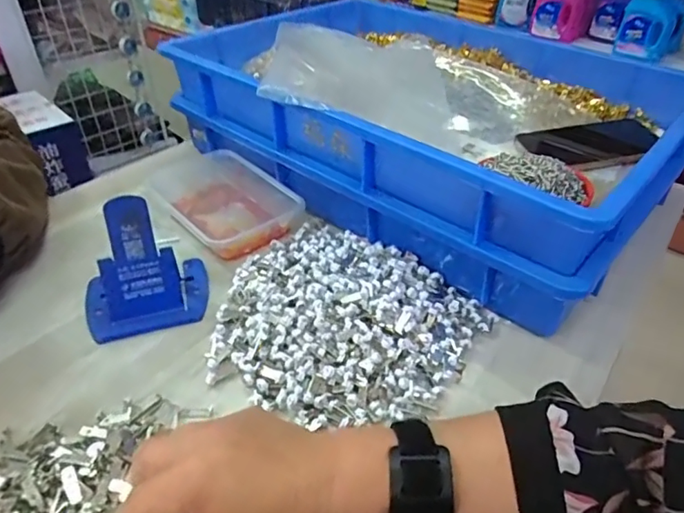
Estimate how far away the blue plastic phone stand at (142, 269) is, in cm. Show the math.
Opposite edges: (133, 194), (133, 335)
Real size ~ 12.2 cm
Size in the image = 335 - 194 = 141 px
Focal length ~ 530 px
Distance from the camera = focal length * real size / size in the image = 530 * 12.2 / 141 = 45.9 cm
